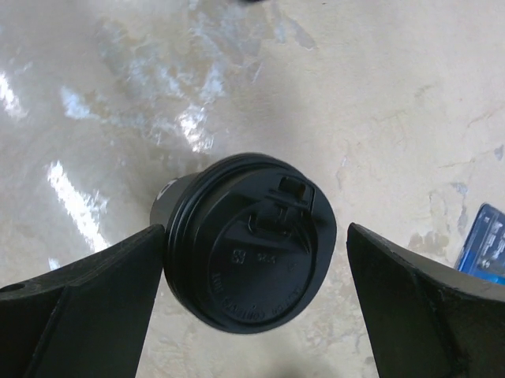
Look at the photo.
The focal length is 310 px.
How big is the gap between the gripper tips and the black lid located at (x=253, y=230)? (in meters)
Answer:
0.013 m.
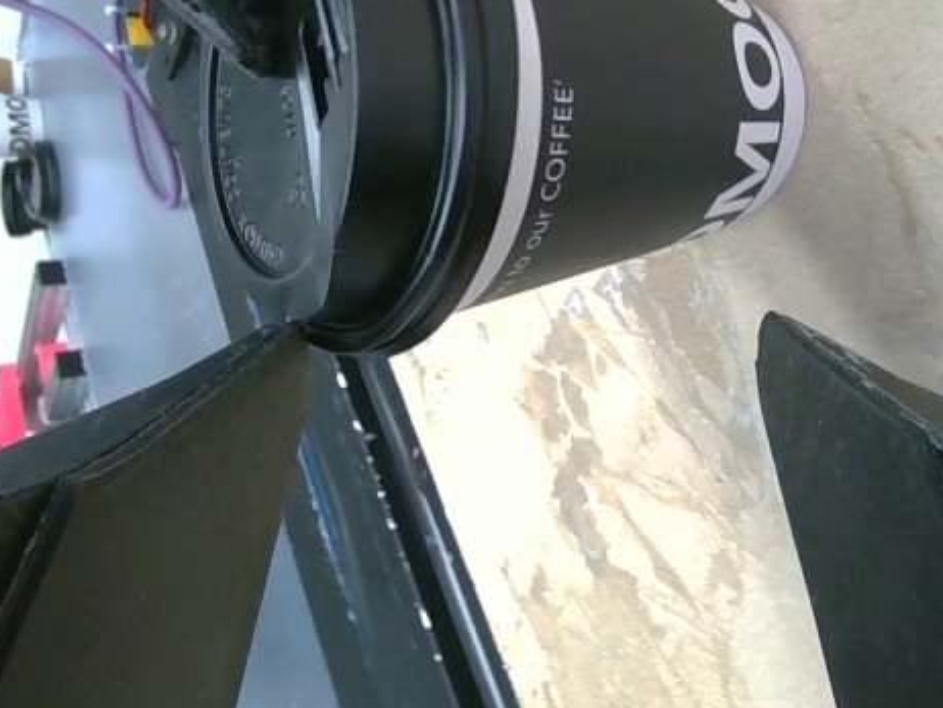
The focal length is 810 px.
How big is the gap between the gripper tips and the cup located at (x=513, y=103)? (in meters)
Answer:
0.049 m.
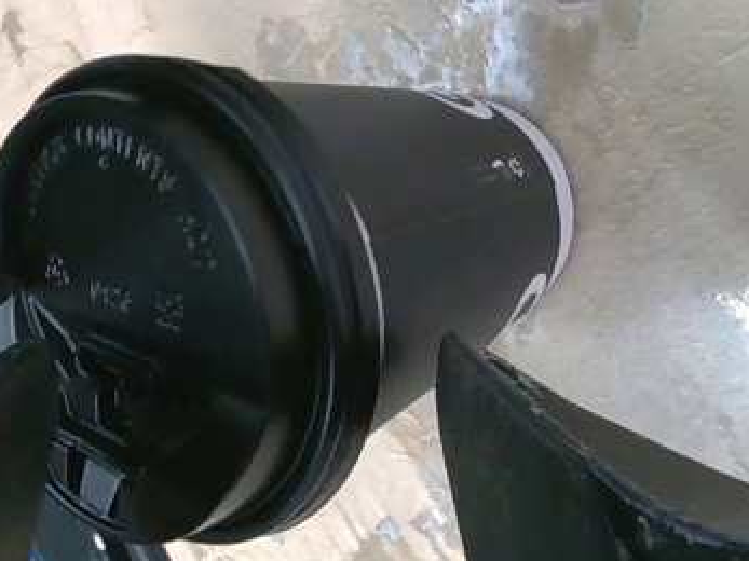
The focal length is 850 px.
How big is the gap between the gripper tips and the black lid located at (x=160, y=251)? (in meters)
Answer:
0.029 m.
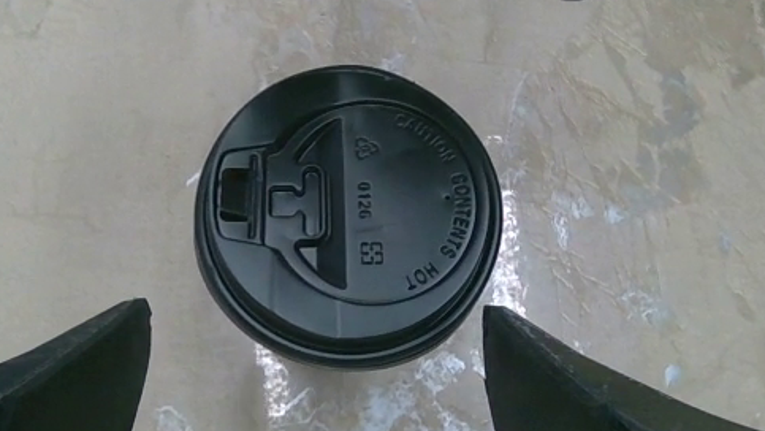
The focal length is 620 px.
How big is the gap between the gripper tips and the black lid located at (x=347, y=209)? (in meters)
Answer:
0.037 m.
